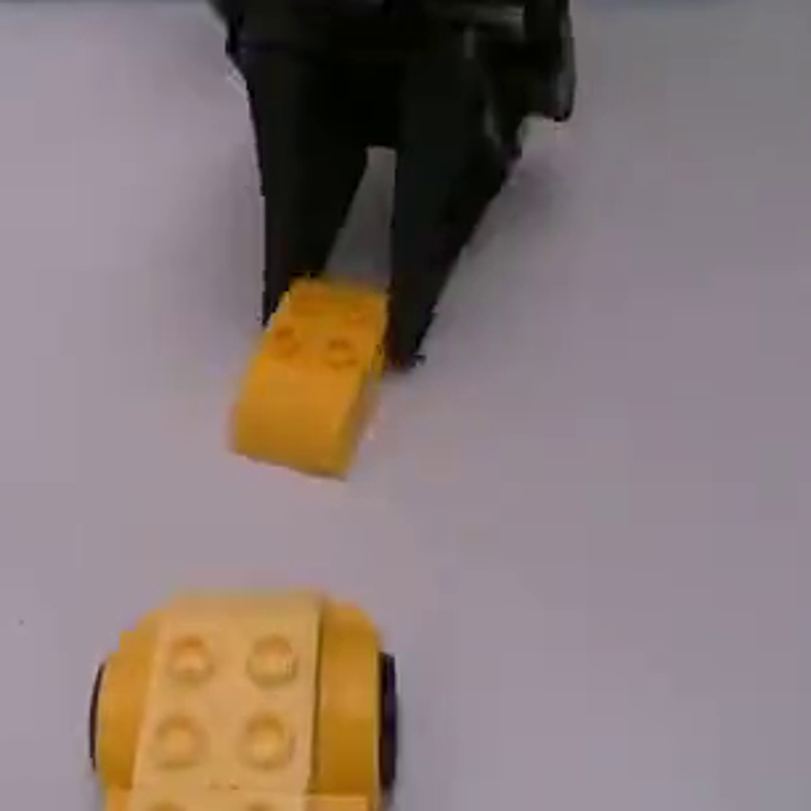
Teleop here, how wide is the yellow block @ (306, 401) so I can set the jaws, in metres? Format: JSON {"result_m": 0.033}
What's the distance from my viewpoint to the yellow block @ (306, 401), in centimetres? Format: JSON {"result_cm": 27.1}
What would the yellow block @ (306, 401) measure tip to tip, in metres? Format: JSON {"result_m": 0.055}
